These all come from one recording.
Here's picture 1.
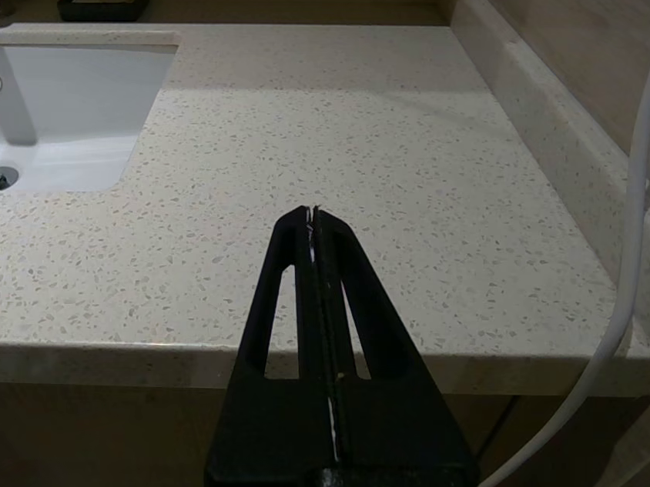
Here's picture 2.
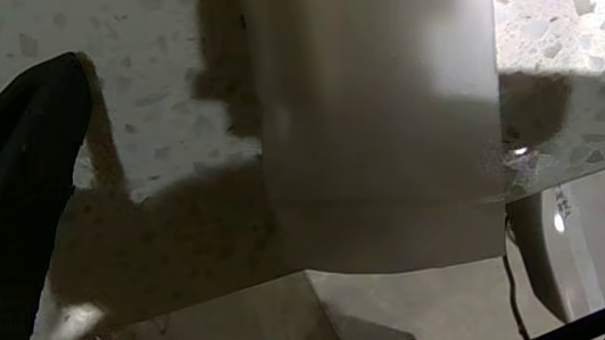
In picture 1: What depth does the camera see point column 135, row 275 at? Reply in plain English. It's roughly 0.268 meters from the lens.
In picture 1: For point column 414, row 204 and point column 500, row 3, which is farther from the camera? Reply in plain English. The more distant is point column 500, row 3.
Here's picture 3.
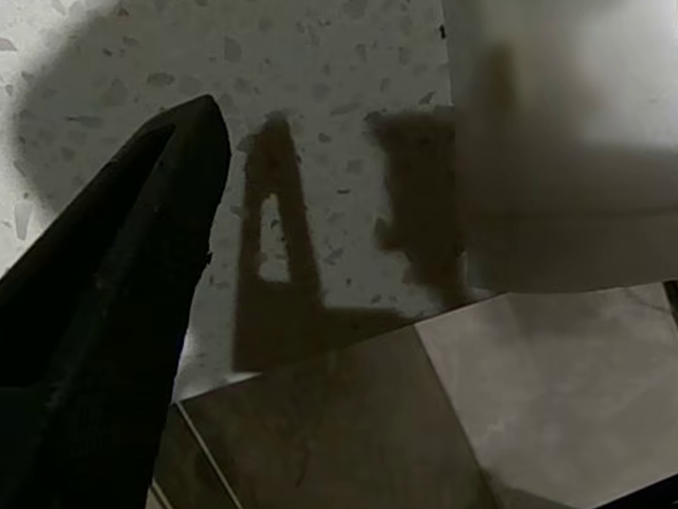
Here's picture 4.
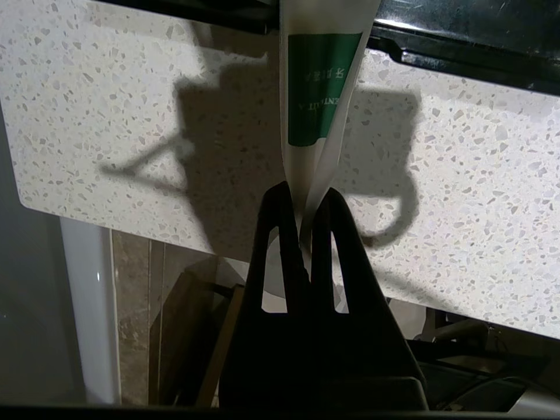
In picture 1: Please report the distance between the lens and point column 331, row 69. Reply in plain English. 0.466 meters, roughly.
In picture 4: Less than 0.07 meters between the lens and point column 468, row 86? nope
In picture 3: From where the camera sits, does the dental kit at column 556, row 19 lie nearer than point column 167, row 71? yep
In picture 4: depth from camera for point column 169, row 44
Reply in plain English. 0.178 meters from the camera.
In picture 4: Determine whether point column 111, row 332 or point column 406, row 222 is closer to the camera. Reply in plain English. Looks like point column 406, row 222.
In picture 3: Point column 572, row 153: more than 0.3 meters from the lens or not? nope
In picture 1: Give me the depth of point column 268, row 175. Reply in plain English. Close to 0.341 meters.
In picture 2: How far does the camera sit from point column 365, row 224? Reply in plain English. The depth is 0.132 meters.
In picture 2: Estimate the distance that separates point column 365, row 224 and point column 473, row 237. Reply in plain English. Roughly 0.020 meters.
